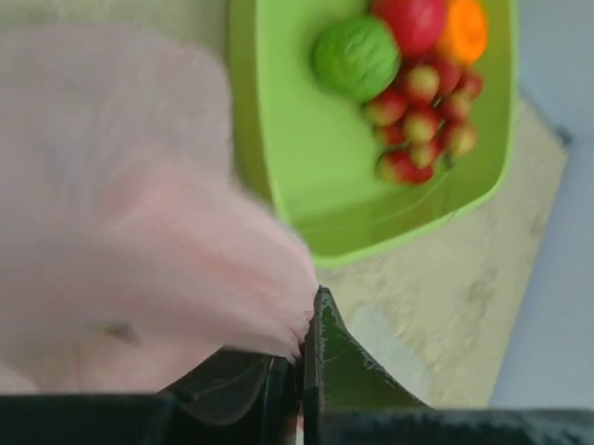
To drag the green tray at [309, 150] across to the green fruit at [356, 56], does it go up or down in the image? up
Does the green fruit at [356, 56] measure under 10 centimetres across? Yes.
